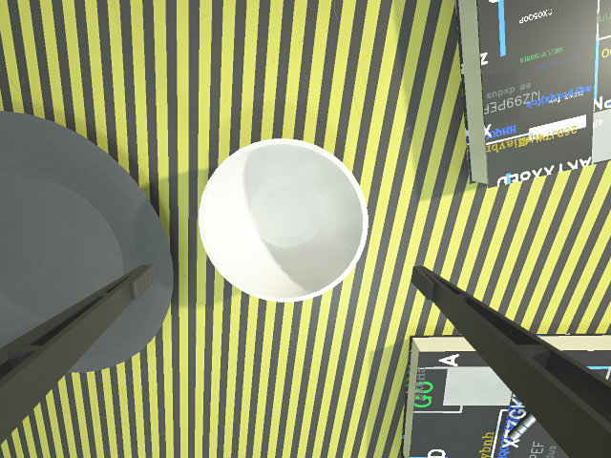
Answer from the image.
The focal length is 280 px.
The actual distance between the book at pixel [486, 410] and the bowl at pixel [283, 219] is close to 237 millimeters.
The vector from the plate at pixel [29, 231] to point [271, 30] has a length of 247 millimeters.
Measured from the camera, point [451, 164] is 211 millimeters away.
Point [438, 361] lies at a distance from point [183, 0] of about 321 millimeters.
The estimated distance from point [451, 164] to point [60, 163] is 286 millimeters.
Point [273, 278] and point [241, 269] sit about 25 millimeters from each other.
